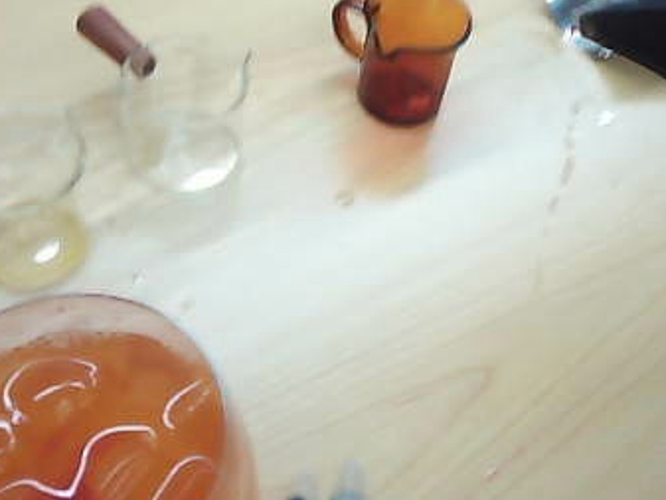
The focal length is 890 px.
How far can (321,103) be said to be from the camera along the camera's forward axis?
50.5 centimetres

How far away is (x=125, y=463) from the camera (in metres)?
0.20

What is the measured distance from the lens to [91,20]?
0.46 metres

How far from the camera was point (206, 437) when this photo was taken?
0.670ft

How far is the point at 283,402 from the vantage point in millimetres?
403

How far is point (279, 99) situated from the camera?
504mm

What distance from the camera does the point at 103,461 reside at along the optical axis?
20.1cm

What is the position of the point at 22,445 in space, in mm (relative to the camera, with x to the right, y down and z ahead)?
(-65, 41, 201)

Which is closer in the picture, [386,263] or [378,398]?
[378,398]

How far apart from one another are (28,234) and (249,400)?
13.4 centimetres

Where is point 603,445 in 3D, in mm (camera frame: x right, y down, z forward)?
(122, 88, 405)

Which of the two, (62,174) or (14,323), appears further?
(62,174)

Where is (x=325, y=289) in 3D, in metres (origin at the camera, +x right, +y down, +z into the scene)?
(-0.004, 0.019, 0.436)

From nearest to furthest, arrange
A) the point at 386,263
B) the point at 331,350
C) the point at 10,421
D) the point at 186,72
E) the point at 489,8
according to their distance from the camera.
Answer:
the point at 10,421, the point at 331,350, the point at 386,263, the point at 186,72, the point at 489,8

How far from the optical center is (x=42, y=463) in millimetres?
200

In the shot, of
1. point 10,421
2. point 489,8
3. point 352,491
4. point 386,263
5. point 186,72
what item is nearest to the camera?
point 10,421

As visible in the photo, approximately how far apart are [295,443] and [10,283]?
0.15 m

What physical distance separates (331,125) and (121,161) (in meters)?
0.11

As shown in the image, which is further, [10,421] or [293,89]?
[293,89]

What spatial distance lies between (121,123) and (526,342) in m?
0.24

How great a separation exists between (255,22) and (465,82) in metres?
0.13

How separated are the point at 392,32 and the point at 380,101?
39 millimetres

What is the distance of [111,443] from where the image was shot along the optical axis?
0.20m
